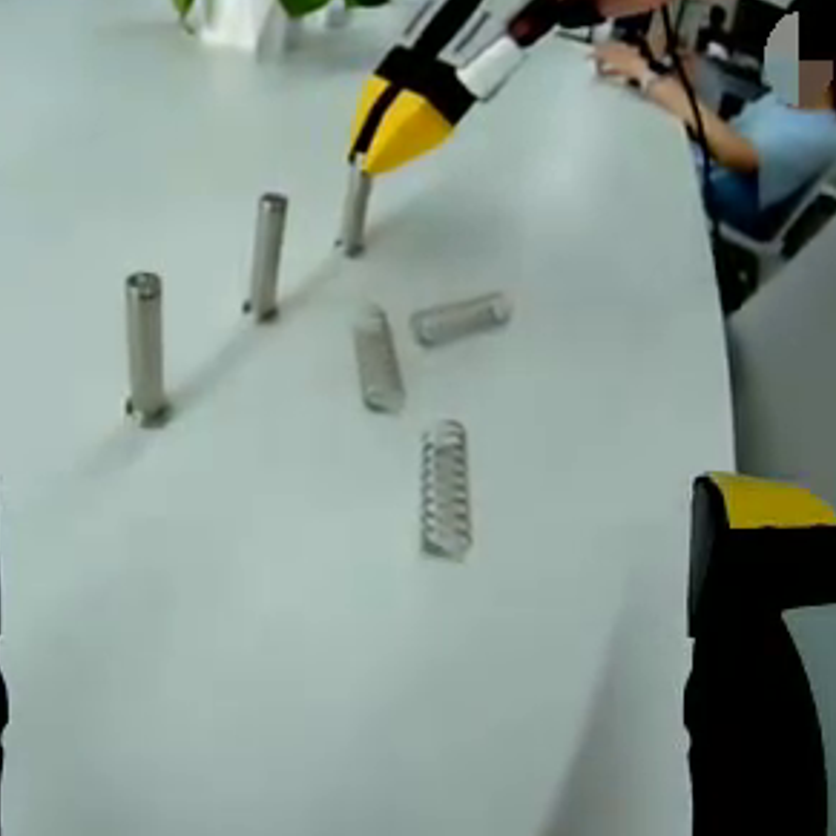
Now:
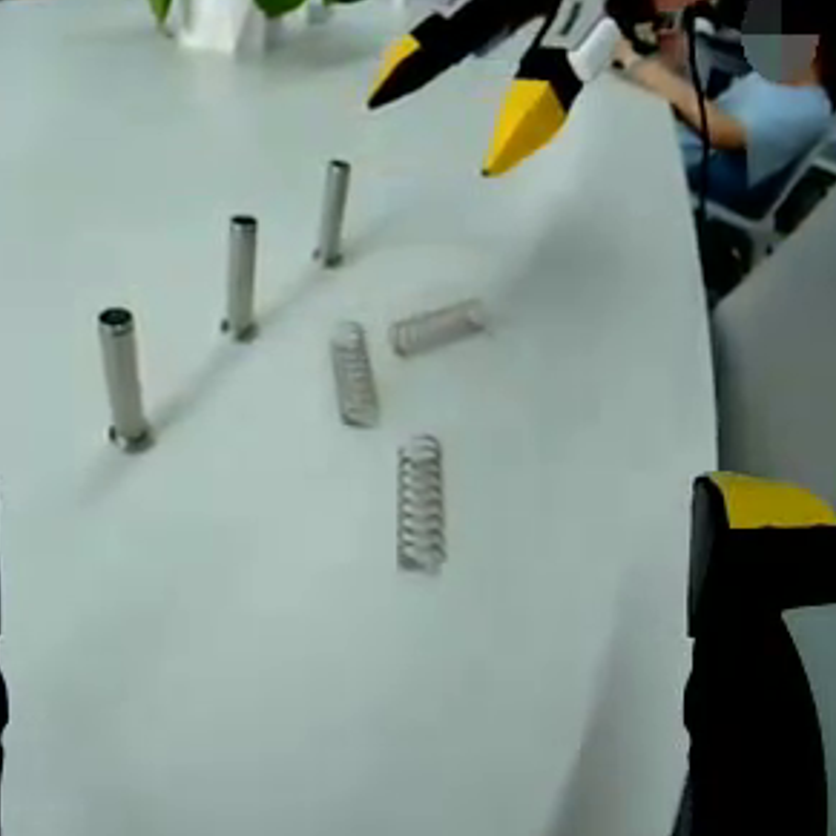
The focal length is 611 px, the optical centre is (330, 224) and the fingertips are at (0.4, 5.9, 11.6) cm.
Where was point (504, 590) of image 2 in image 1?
[525, 580]
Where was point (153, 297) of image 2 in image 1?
[175, 275]
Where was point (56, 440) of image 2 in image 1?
[70, 414]
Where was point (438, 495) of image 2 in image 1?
[462, 481]
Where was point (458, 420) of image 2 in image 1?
[480, 411]
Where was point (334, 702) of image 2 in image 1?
[351, 691]
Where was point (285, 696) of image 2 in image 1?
[300, 684]
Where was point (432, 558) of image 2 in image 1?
[457, 543]
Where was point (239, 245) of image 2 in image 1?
[268, 224]
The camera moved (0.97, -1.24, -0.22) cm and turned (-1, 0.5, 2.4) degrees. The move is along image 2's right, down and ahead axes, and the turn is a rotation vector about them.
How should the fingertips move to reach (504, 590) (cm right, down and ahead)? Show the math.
In image 1: (525, 580)
Lens distortion: too large to triangulate
Estimated depth ≈ 17.2 cm
Right of the camera ≈ 5.8 cm
Down from the camera ≈ 12.3 cm
Offset = (right, down, depth) − fingertips = (5.8, 12.3, 17.2) − (0.4, 5.9, 11.6) = (5.4, 6.4, 5.6) cm
Would the fingertips close on that exact spot? no
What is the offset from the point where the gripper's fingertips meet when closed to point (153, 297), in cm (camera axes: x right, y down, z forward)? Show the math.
In image 1: (175, 275)
Lens distortion: small
With the camera's turn undone = (175, 275) rotated by (1, -0.5, -2.4) degrees = (172, 271)
Shift in y = 271 − 297 = -26 px
Pixels from centre = 271 − 224 = 47 px
Depth = (focal length × move down − pixels from centre × move ahead) ÷ shift = (611 × (-1.24) − 47 × (-0.22)) ÷ (-26) = (-757.64 − (-10.34)) ÷ (-26) = -747.3 ÷ (-26) = 28.7 cm
Right of the camera ≈ -8.6 cm
Down from the camera ≈ 3.6 cm
Offset = (right, down, depth) − fingertips = (-8.6, 3.6, 28.7) − (0.4, 5.9, 11.6) = (-9.0, -2.3, 17.1) cm
Would the fingertips close on that exact spot? no
